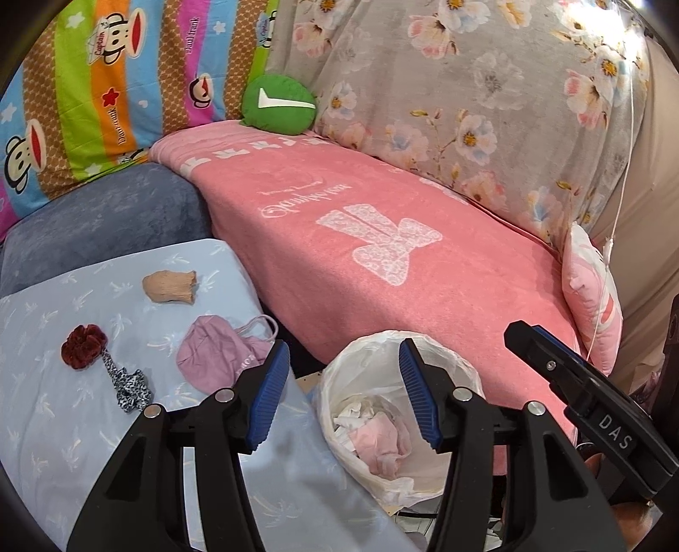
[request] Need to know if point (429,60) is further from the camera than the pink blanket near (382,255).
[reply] Yes
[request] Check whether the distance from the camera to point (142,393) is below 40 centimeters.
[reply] Yes
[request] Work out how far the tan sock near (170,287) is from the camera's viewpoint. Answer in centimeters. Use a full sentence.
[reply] The camera is separated from the tan sock near (170,287) by 33 centimeters.
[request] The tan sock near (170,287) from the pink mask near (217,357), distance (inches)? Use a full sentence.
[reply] Taking depth into account, the tan sock near (170,287) and the pink mask near (217,357) are 5 inches apart.
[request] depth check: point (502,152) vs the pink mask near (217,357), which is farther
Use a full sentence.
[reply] Comparing how far point (502,152) and the pink mask near (217,357) are from the camera, the farther is point (502,152).
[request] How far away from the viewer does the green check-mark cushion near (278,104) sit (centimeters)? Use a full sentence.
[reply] The green check-mark cushion near (278,104) lies at roughly 94 centimeters from the camera.
